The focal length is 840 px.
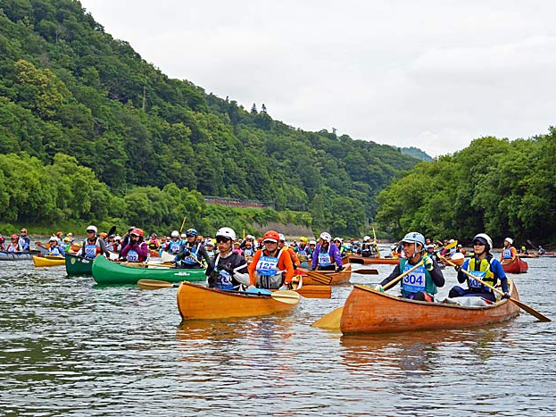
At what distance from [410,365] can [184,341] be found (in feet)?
15.8

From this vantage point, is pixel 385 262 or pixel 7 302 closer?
pixel 7 302

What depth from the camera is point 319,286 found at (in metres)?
27.0

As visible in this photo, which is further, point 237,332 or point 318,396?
point 237,332

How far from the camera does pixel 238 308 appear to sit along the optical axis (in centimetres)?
1986

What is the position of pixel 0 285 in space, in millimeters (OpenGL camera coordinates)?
(-10076, -2787, -30522)

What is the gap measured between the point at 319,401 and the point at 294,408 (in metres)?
0.56

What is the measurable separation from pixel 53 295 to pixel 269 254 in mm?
9319

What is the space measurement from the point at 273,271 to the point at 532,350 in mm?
7081

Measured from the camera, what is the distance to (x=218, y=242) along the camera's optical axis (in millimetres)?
18786

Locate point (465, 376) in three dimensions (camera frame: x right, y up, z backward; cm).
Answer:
(300, -268, -1342)

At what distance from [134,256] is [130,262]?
275 millimetres

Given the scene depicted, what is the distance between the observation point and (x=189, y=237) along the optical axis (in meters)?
29.7

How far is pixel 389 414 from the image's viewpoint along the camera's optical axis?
10.8 m

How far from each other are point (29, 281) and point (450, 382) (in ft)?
76.3

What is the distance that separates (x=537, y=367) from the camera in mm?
14468

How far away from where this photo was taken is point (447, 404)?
11398 millimetres

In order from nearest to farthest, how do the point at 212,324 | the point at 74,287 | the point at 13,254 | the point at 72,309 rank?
the point at 212,324 → the point at 72,309 → the point at 74,287 → the point at 13,254

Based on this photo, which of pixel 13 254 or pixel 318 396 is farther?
pixel 13 254

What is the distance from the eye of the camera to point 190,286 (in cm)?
1899

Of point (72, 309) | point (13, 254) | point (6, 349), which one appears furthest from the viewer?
point (13, 254)

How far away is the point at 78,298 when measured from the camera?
25757mm

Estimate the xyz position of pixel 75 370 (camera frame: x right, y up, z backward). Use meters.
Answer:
(-3.26, -2.60, -13.53)
